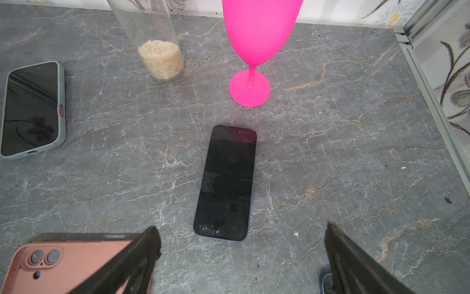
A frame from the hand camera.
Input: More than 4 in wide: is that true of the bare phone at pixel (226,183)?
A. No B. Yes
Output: A
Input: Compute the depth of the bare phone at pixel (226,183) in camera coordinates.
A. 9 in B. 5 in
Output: A
